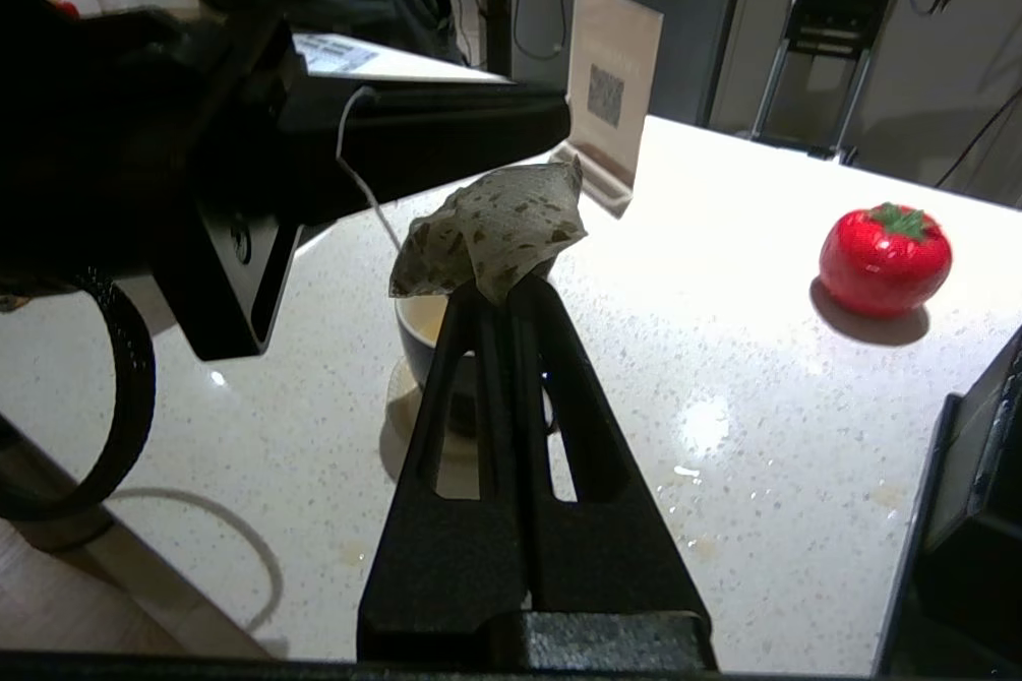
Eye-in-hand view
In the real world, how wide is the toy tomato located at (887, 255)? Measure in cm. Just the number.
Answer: 7.8
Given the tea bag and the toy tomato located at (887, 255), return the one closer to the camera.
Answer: tea bag
